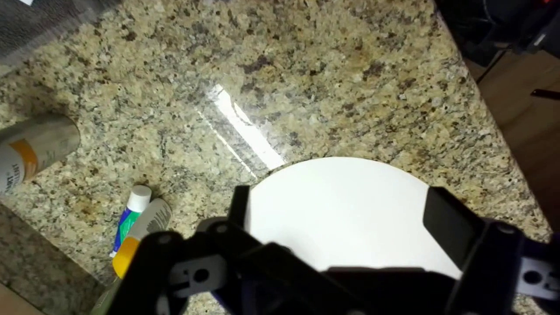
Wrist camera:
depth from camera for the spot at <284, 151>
The depth is 39.7 cm.
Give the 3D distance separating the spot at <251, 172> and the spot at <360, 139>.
Just about 14.1 cm.
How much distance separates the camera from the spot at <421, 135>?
Its depth is about 39.4 cm.
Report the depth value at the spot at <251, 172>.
Maybe 40.6 cm.
